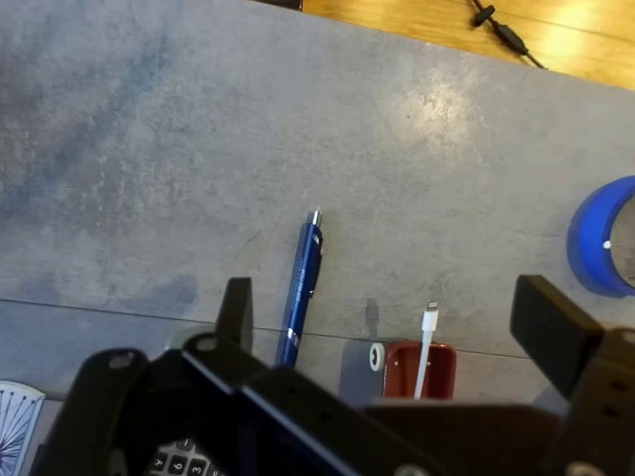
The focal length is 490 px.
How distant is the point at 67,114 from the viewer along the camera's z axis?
0.304m

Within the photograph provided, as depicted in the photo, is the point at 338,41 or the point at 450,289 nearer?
the point at 338,41

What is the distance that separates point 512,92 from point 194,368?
33.6 centimetres

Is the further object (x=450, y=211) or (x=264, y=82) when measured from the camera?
(x=450, y=211)

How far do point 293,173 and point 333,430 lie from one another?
10.66 inches

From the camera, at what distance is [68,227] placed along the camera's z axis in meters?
0.314

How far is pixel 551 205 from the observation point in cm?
38.4

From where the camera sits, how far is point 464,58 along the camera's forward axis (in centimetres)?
35.2

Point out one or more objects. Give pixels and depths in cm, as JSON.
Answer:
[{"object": "pen", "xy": [301, 289], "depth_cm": 34.4}, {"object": "white adapter", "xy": [425, 350], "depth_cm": 33.0}]

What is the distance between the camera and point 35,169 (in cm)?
30.5

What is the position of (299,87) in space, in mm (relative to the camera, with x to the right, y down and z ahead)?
(-13, -103, 332)

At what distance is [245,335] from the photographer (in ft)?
0.430

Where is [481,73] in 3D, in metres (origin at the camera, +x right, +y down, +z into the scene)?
(0.117, -0.118, 0.356)

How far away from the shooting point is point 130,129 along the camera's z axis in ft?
1.027

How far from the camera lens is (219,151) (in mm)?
327

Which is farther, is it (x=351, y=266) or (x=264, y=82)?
(x=351, y=266)

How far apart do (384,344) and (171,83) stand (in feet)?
0.791

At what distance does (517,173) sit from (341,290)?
0.159 m
